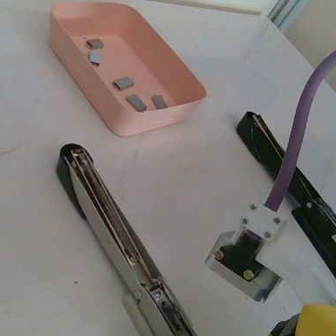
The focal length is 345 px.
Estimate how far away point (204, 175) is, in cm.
39.1
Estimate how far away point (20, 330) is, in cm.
23.4
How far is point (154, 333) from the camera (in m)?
0.245
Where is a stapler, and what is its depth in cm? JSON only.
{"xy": [112, 239], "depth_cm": 27.4}
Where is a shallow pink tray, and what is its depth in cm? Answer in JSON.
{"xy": [156, 117], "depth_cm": 37.1}
